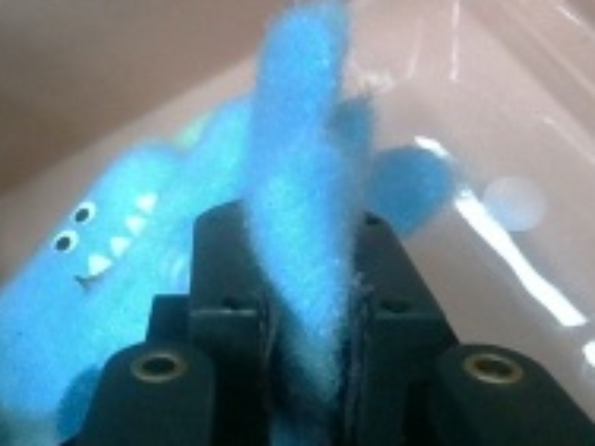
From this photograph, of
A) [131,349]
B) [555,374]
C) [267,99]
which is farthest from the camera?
[555,374]

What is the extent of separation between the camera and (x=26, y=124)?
0.195 meters

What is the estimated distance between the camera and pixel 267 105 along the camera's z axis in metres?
0.094

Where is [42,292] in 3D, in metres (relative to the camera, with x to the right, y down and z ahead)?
(-0.043, 0.012, 0.111)

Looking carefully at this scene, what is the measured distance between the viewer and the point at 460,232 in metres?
0.189

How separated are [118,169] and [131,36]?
8.0 cm

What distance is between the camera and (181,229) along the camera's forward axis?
0.348ft

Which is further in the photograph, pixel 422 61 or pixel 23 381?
pixel 422 61

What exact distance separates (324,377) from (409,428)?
1.2cm

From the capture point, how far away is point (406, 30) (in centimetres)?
21.8

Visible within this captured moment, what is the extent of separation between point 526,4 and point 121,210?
0.152 m

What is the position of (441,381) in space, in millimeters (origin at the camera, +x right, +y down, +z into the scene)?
(14, 16, 71)

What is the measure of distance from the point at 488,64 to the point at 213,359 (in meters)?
0.159

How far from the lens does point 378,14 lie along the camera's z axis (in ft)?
0.726

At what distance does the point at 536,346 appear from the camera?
0.174m

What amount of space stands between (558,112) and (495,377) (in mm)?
145

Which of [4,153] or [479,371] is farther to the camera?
[4,153]

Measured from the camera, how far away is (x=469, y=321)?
179 millimetres

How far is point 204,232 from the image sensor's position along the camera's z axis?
0.096 m

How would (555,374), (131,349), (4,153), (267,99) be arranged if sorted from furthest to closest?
(4,153) → (555,374) → (267,99) → (131,349)

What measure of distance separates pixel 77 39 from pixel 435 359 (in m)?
0.144

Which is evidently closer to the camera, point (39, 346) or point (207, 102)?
point (39, 346)

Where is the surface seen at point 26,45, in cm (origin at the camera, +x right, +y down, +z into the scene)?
(-7.2, -4.7, 17.6)
